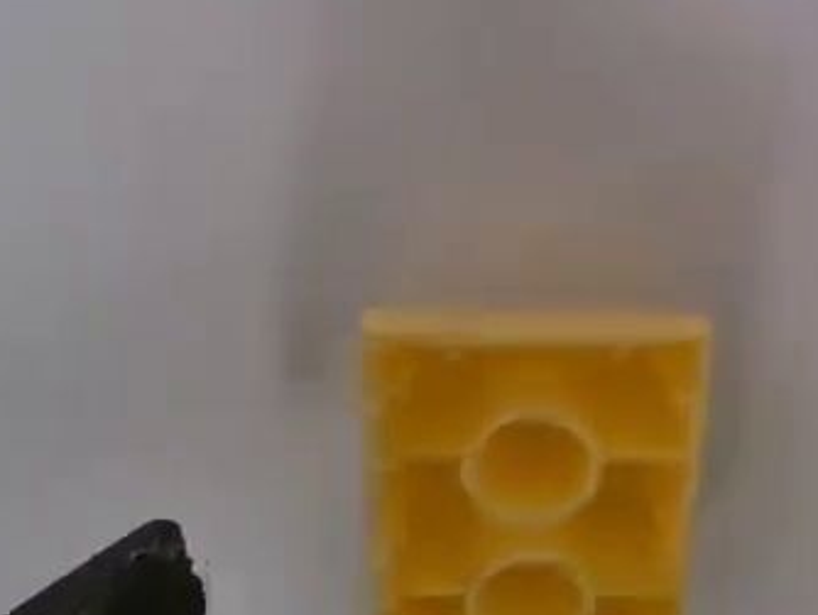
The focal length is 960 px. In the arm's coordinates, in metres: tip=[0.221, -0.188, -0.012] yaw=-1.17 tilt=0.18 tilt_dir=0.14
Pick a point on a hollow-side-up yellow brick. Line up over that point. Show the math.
Hollow-side-up yellow brick: at (537, 586)
Spot straight below the gripper: (545, 579)
Gap right in the image ≈ -0.001 m
Gap up in the image ≈ -0.002 m
Image right, in the arm's axes = (cos(yaw), sin(yaw)) = (cos(-1.17), sin(-1.17)) = (0.390, -0.921)
Image up, in the arm's axes = (-sin(yaw), cos(yaw)) = (0.921, 0.390)
Move = gap right × image right + gap up × image up = -0.001 × (0.390, -0.921) + (-0.002) × (0.921, 0.390) = (-0.002, 0.000) m
Target = tip + move = (0.221, -0.188) + (-0.002, 0.000) = (0.219, -0.188) m
Length of the move = √((-0.002)² + 0.000²) = 0.002 m
Lined up before moving (within 0.02 m)? 0.002 < 0.02, so yes
